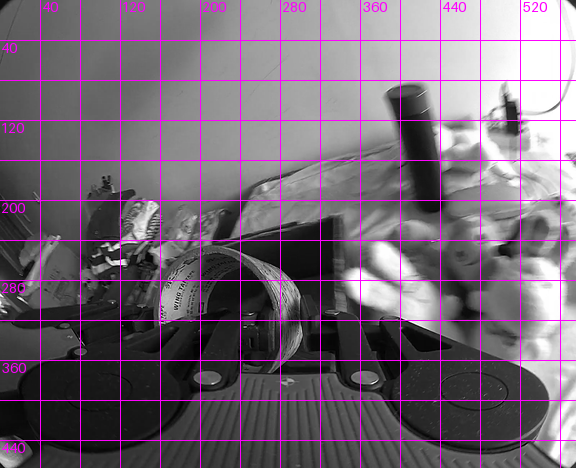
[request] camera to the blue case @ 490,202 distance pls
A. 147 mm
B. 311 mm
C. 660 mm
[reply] B
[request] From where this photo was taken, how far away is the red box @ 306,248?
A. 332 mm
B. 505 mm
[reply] A
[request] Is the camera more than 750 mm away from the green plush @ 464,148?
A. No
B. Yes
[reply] A
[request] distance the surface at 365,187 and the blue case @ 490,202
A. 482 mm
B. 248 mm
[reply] B
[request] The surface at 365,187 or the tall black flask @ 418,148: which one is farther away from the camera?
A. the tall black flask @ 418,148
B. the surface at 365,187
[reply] B
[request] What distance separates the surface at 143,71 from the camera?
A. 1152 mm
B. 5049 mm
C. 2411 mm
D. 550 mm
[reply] D
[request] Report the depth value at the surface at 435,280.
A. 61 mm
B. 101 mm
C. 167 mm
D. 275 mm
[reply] D
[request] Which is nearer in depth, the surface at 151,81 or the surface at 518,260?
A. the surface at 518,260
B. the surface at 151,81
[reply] A
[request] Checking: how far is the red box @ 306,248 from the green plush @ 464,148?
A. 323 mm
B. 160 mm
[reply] A
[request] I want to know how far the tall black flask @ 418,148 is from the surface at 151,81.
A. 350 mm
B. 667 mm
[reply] B
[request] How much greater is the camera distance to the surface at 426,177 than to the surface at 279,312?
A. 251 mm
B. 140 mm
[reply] A
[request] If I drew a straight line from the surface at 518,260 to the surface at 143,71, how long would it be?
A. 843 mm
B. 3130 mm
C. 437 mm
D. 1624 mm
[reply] A
